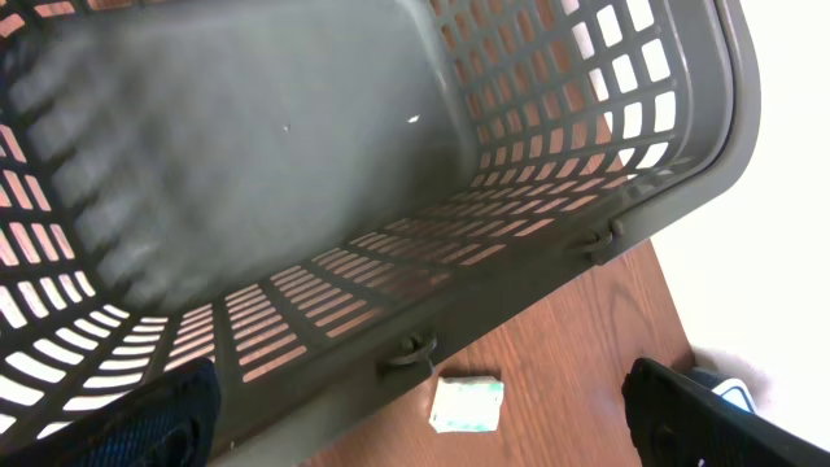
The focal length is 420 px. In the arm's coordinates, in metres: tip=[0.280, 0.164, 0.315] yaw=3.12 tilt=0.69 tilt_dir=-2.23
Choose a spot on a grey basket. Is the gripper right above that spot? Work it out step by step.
Grey basket: pixel (391, 156)
Where the gripper would land: (339, 341)
Error right in the picture ≈ 0.118 m
Error up in the picture ≈ 0.138 m
Picture right, in the arm's axes = (cos(yaw), sin(yaw)) = (cos(3.12), sin(3.12)) = (-1.000, 0.022)
Picture up, in the arm's axes = (-sin(yaw), cos(yaw)) = (-0.022, -1.000)
Move = error right · picture right + error up · picture up = 0.118 · (-1.000, 0.022) + 0.138 · (-0.022, -1.000) = (-0.121, -0.135) m
Goal = tip + move = (0.280, 0.164) + (-0.121, -0.135) = (0.159, 0.029) m
Distance to move = √((-0.121)² + (-0.135)²) = 0.181 m
Lined up (within 0.02 m)? 0.181 ≥ 0.02, so no
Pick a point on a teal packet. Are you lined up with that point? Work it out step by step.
Teal packet: pixel (467, 402)
Where the gripper would land: (339, 341)
Error right in the picture ≈ 0.207 m
Error up in the picture ≈ -0.114 m
Picture right, in the arm's axes = (cos(yaw), sin(yaw)) = (cos(3.12), sin(3.12)) = (-1.000, 0.022)
Picture up, in the arm's axes = (-sin(yaw), cos(yaw)) = (-0.022, -1.000)
Move = error right · picture right + error up · picture up = 0.207 · (-1.000, 0.022) + (-0.114) · (-0.022, -1.000) = (-0.204, 0.119) m
Goal = tip + move = (0.280, 0.164) + (-0.204, 0.119) = (0.076, 0.283) m
Distance to move = √((-0.204)² + 0.119²) = 0.236 m
Lined up (within 0.02 m)? 0.236 ≥ 0.02, so no
